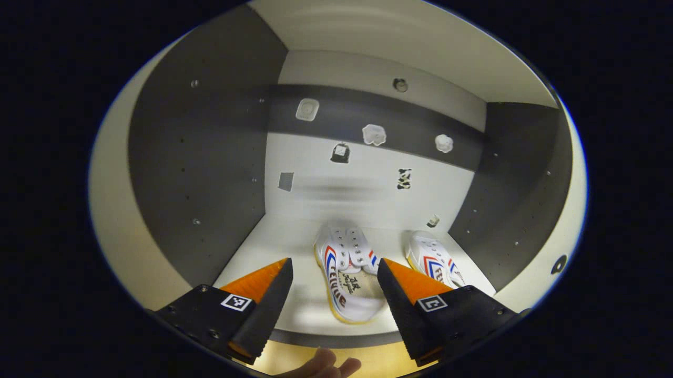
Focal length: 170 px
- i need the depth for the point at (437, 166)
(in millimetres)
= 310
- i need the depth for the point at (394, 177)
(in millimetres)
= 322
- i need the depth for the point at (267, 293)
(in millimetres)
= 81
